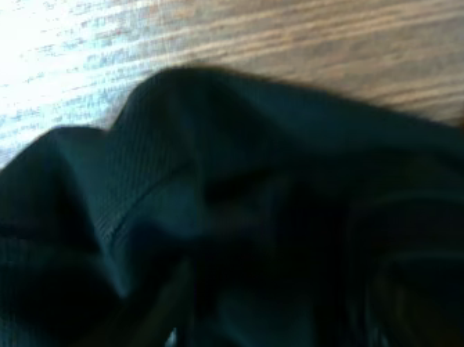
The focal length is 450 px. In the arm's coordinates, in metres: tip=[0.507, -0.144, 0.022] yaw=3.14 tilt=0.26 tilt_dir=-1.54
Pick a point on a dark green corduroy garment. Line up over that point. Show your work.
Dark green corduroy garment: at (367, 231)
Going straight down, the gripper lands at: (280, 235)
Gap right in the image ≈ 0.021 m
Gap up in the image ≈ 0.004 m
Image right, in the arm's axes = (cos(yaw), sin(yaw)) = (cos(3.14), sin(3.14)) = (-1.000, 0.002)
Image up, in the arm's axes = (-sin(yaw), cos(yaw)) = (-0.002, -1.000)
Move = gap right * image right + gap up * image up = 0.021 * (-1.000, 0.002) + 0.004 * (-0.002, -1.000) = (-0.021, -0.004) m
New position = tip + move = (0.507, -0.144) + (-0.021, -0.004) = (0.486, -0.148) m
Distance to move = sqrt((-0.021)^2 + (-0.004)^2) = 0.021 m
Already lined up (within 0.02 m)? 0.021 >= 0.02, so no
